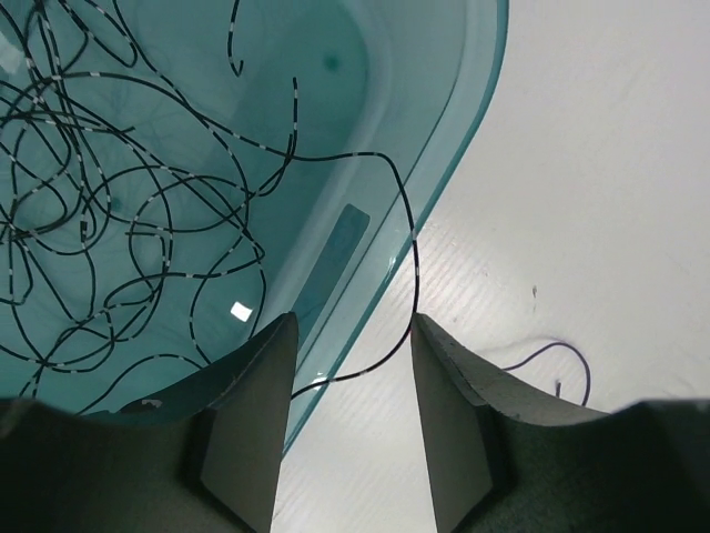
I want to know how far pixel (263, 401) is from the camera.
9.9 cm
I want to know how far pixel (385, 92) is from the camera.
22.7 cm
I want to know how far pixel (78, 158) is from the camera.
22.1 cm
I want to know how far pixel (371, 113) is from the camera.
22.9 cm
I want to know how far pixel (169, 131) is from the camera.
22.4 cm
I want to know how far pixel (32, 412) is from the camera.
3.5 cm
